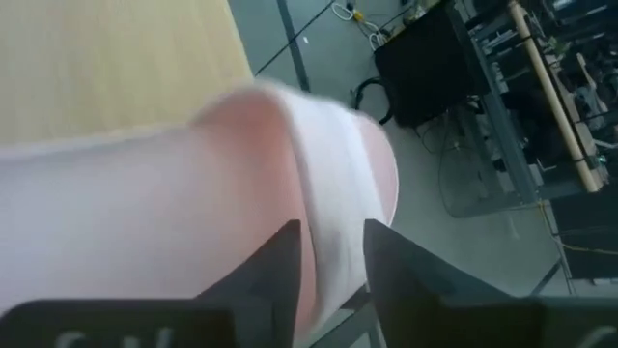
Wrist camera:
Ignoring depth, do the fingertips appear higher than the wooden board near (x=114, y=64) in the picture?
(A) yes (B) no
(B)
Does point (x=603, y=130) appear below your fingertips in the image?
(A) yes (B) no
(B)
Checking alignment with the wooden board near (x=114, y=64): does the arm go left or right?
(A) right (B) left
(B)
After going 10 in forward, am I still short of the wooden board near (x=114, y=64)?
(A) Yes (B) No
(B)
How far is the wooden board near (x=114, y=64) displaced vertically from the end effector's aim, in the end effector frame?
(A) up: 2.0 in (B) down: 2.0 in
(A)
